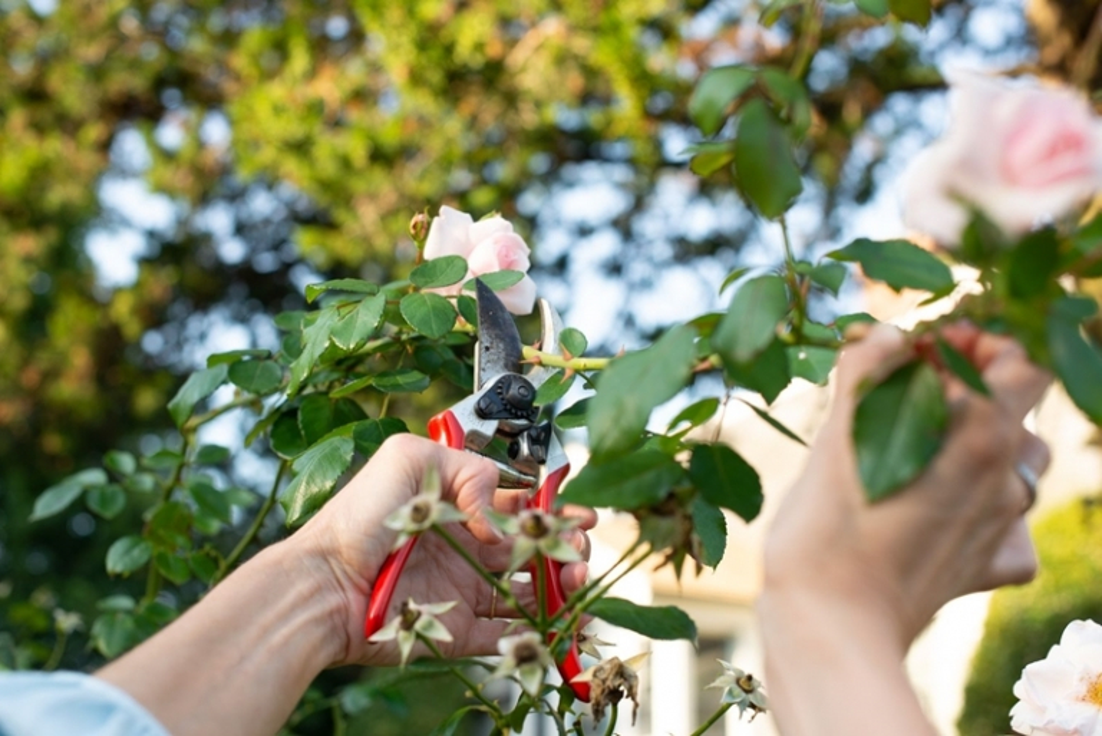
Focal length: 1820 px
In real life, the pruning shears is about eight inches long.
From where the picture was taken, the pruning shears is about thirty-seven inches away.
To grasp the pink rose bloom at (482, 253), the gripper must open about three inches.
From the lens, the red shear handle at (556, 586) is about thirty-five inches away.
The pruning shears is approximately three inches in width.
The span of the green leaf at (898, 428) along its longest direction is two inches.
